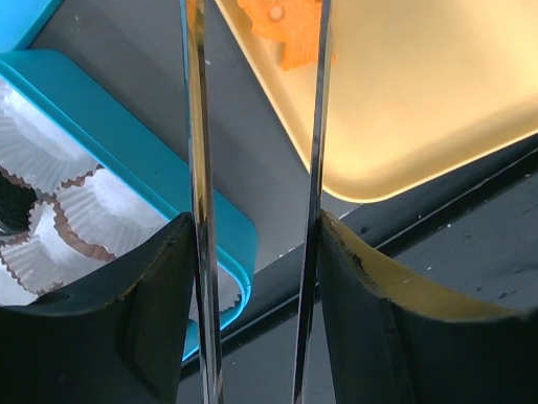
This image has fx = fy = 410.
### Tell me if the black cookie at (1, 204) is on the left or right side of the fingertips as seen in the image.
left

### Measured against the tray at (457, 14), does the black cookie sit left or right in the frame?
left

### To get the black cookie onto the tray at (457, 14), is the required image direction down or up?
up

